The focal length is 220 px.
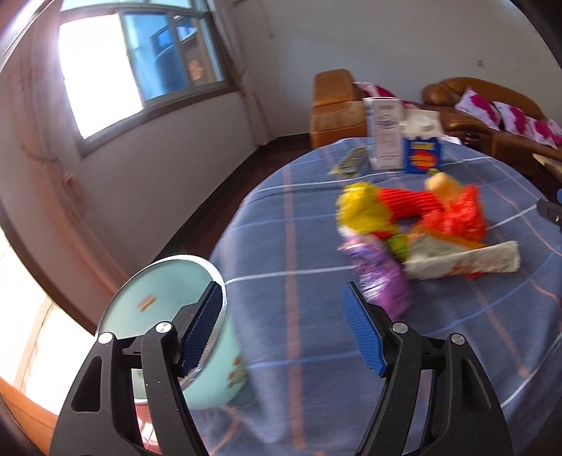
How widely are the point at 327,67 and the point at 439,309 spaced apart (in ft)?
8.647

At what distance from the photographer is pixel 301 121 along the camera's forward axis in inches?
95.28

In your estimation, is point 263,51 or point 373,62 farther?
point 263,51

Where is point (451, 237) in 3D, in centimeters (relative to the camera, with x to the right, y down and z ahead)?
(15.8, 0.7, 15.7)

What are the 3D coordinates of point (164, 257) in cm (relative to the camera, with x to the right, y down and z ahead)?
(-75.7, 17.4, 125.6)

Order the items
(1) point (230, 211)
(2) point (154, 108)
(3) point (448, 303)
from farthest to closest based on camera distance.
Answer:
(1) point (230, 211) > (2) point (154, 108) > (3) point (448, 303)

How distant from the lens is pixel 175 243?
135.2cm

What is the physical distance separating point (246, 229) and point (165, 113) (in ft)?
4.710

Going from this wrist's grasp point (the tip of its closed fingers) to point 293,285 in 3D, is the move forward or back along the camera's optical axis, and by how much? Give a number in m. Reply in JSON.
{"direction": "forward", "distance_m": 0.071}

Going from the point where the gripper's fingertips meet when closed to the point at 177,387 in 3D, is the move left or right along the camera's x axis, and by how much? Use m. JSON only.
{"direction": "left", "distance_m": 0.031}

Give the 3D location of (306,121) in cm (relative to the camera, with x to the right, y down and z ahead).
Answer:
(30.5, -132.9, 241.4)

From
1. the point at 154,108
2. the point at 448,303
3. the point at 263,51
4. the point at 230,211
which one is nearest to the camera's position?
the point at 448,303

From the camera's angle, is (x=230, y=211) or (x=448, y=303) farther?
(x=230, y=211)

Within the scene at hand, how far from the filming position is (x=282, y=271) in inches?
8.63

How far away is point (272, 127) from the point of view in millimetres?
2522

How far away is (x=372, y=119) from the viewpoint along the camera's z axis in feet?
0.997

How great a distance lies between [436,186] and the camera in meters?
0.200

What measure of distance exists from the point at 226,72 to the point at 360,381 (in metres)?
2.613

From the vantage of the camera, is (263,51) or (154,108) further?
(263,51)

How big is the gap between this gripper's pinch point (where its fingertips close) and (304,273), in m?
0.085

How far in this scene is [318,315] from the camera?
0.559 feet

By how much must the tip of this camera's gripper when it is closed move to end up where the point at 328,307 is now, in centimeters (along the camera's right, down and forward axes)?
(4.0, 3.1, 4.4)

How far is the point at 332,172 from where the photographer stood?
373mm

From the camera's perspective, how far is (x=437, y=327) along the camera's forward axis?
13.0 centimetres

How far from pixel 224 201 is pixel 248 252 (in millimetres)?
1645

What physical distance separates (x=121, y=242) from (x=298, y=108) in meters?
2.316

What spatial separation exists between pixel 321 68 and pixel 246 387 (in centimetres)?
271.3
